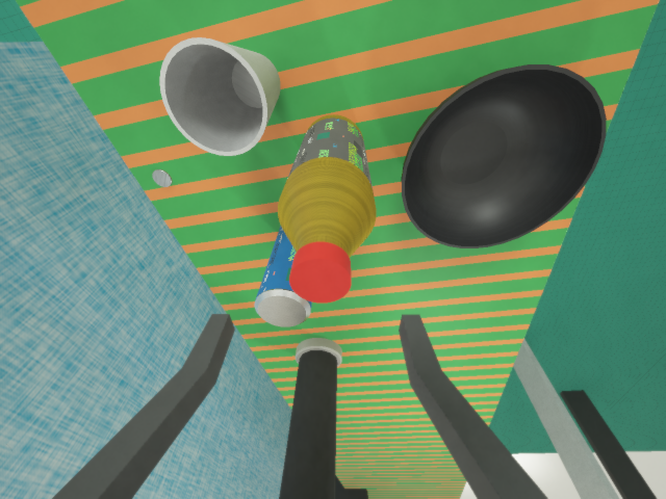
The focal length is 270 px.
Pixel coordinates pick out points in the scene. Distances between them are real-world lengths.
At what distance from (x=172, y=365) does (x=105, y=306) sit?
237mm

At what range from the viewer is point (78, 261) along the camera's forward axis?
50.2 centimetres

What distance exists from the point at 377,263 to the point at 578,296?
197.2cm

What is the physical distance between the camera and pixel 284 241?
29.7cm

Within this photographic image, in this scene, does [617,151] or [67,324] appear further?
[617,151]

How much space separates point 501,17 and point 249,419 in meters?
1.230

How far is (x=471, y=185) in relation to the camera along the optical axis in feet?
1.003

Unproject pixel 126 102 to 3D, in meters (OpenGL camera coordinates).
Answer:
(-0.205, 0.146, -0.269)

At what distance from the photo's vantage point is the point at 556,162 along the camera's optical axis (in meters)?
0.263

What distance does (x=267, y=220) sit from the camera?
0.350 m

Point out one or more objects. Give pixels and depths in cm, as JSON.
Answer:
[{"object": "cup", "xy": [219, 94], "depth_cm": 23.2}, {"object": "can", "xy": [278, 289], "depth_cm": 23.9}, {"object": "bowl", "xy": [503, 156], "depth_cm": 28.5}, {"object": "bottle", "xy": [327, 208], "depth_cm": 14.7}, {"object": "coin", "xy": [161, 178], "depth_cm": 31.6}]

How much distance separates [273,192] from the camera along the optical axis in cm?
32.5

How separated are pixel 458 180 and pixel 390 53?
146 millimetres

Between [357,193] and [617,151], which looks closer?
[357,193]

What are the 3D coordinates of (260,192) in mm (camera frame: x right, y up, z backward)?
(-87, 68, -325)

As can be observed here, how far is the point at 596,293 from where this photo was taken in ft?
5.458

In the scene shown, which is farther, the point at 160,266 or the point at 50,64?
the point at 160,266

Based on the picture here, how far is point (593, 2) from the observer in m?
0.213
